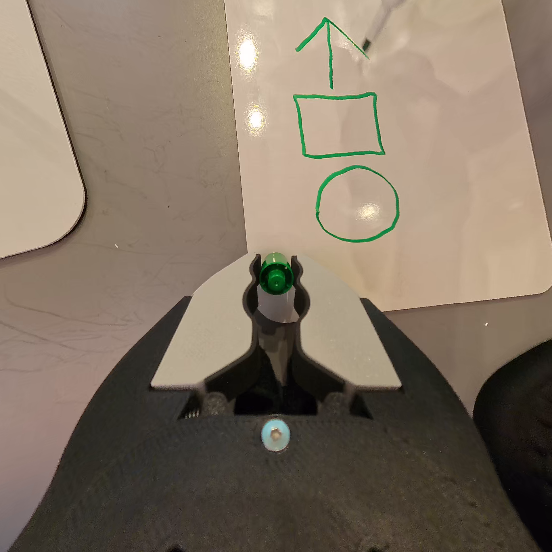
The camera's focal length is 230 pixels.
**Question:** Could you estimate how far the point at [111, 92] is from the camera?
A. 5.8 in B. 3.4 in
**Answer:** A

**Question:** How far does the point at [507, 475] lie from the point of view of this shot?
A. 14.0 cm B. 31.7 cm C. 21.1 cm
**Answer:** A

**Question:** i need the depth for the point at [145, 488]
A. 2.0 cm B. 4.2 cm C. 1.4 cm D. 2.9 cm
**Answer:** B

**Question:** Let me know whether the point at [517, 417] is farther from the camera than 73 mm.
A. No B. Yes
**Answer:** B

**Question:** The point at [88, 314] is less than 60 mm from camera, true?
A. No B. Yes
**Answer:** A

